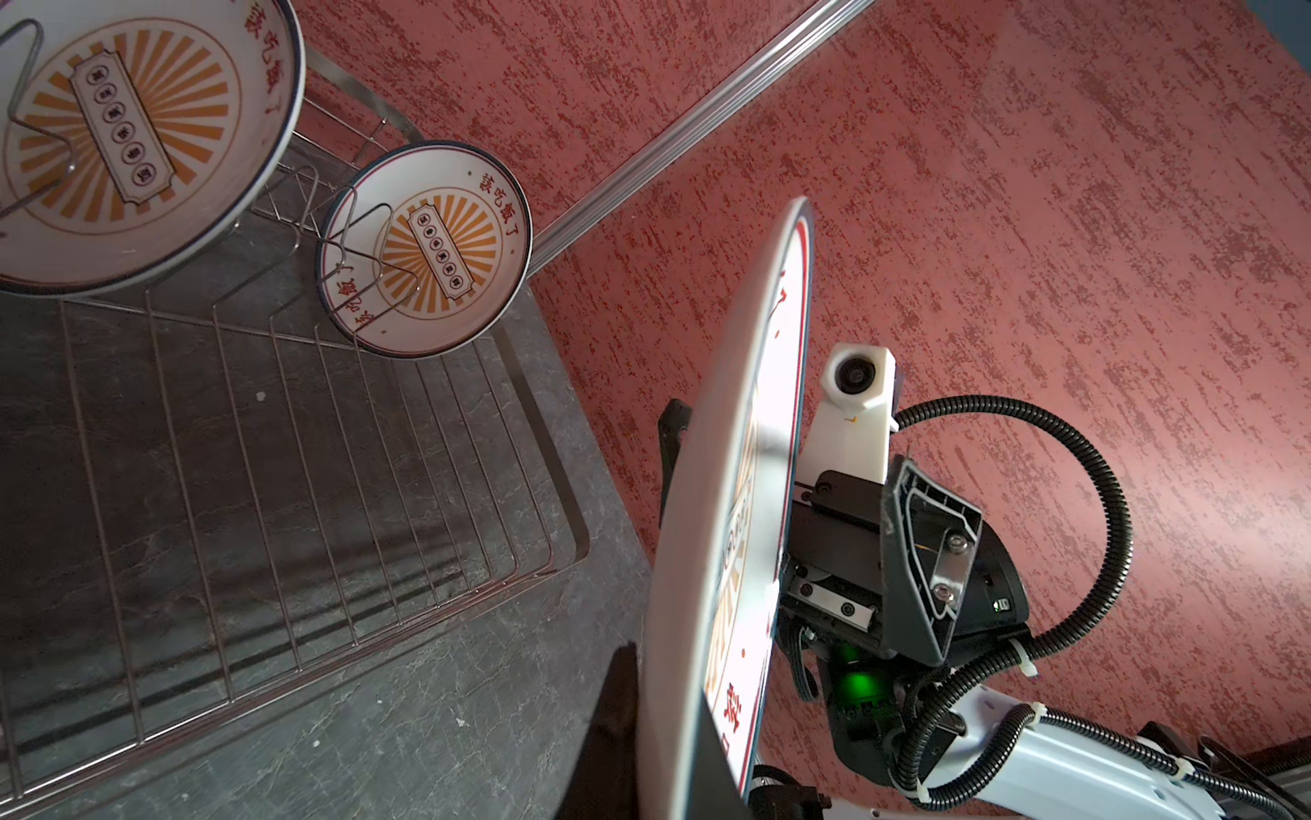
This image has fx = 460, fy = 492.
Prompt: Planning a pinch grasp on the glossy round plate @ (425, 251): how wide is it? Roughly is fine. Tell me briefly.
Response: Edge to edge, the glossy round plate @ (425, 251) spans 176 millimetres.

